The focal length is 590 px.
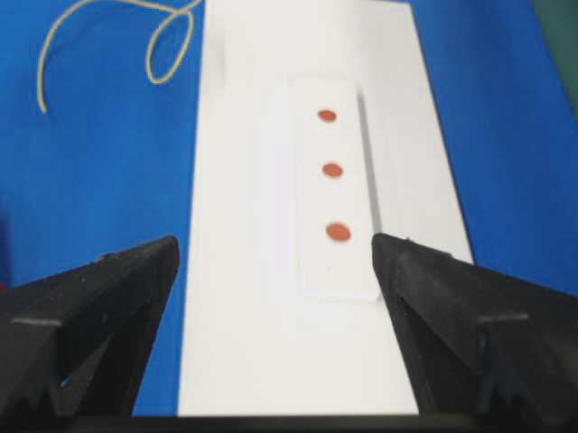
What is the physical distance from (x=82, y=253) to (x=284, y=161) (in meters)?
0.176

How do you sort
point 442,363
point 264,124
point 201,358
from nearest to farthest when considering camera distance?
1. point 442,363
2. point 201,358
3. point 264,124

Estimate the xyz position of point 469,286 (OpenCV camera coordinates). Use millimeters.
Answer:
(32, 11, 103)

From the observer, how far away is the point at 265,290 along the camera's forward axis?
0.423m

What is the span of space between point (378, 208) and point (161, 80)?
22.3cm

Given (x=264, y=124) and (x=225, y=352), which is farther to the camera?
(x=264, y=124)

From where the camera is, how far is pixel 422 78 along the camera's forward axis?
56.7cm

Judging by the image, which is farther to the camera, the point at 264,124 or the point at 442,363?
the point at 264,124

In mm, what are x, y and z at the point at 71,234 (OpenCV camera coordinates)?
(-156, 6, 430)

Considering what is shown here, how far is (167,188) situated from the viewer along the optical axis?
460 millimetres

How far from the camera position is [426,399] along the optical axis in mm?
127

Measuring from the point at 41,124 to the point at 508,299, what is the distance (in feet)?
1.542

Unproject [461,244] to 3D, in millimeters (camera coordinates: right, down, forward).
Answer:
(137, 15, 456)

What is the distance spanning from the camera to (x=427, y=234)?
459 millimetres

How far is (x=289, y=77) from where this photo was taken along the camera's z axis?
546 mm

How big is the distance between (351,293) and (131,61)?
29.8 centimetres

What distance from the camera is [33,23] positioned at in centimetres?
55.5

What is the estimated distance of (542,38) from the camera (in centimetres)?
61.4

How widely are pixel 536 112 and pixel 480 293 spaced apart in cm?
50.9

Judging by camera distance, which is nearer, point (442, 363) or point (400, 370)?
point (442, 363)

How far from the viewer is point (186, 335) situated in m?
0.399

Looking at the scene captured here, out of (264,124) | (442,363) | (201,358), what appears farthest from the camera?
(264,124)
